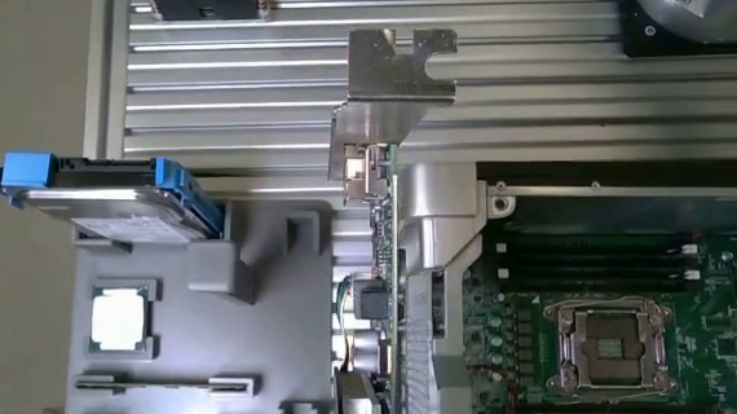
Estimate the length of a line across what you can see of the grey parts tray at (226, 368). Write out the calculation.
Actual size: about 21.4 cm
Edges: (73, 324), (330, 324)
Size in the image = 330 - 73 = 257 px
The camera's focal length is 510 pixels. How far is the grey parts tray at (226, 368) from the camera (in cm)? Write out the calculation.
Depth = focal length * actual size / size in the image = 510 * 21.4 / 257 = 42.5 cm
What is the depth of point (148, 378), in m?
0.419
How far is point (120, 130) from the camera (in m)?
0.457
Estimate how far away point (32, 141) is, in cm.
135.4
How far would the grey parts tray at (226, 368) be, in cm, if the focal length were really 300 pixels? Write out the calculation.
Depth = focal length * actual size / size in the image = 300 * 21.4 / 257 = 25.0 cm
